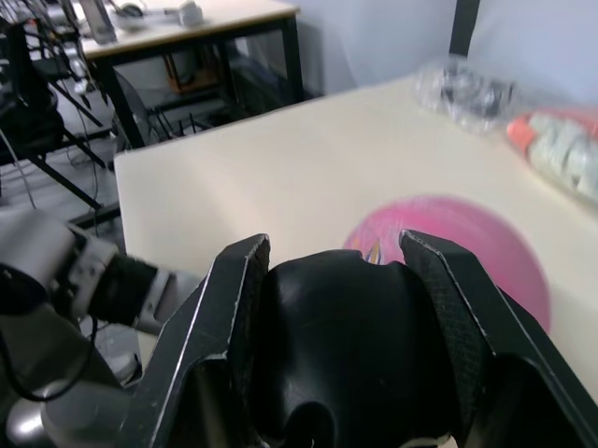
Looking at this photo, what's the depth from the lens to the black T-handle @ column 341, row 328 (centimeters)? 7.1 cm.
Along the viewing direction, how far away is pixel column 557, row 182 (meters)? 0.537 m.
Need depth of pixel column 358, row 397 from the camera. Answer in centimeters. 6.2 cm.
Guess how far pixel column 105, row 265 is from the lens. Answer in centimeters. 30.7 cm.
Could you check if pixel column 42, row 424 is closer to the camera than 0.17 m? Nope.
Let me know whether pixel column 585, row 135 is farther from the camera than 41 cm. Yep.
